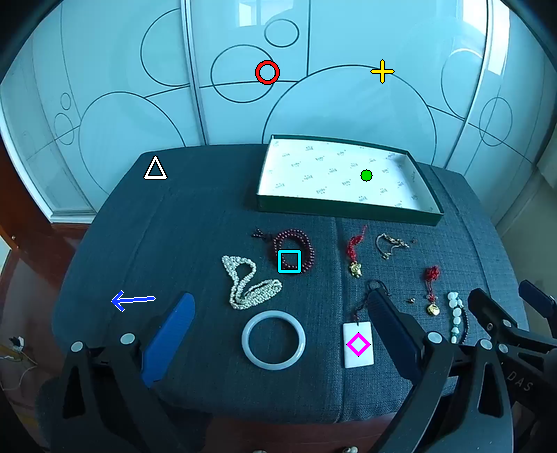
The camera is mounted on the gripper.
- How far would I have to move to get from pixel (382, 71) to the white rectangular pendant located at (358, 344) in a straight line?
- 522 millimetres
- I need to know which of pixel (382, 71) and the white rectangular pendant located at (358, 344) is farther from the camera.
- Pixel (382, 71)
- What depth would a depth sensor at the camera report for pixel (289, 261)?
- 282 millimetres
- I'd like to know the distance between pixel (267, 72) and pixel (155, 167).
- 341 millimetres
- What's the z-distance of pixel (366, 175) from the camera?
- 405 millimetres
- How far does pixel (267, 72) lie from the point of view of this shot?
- 369 millimetres
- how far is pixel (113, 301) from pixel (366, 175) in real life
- 510 millimetres
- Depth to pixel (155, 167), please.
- 434 millimetres
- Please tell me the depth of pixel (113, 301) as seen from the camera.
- 234 millimetres
